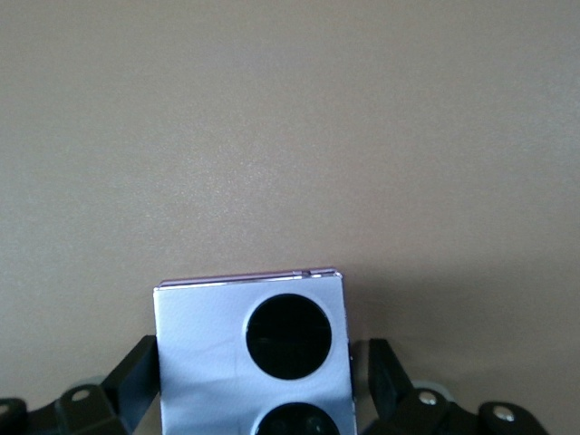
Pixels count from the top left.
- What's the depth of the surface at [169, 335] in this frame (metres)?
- 0.133 m
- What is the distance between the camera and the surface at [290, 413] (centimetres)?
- 12.7 cm
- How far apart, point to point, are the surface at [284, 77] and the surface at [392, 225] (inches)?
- 3.2 in
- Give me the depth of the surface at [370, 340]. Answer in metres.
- 0.148 m
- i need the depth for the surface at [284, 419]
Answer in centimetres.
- 12.6 cm
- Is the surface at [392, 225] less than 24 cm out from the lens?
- yes
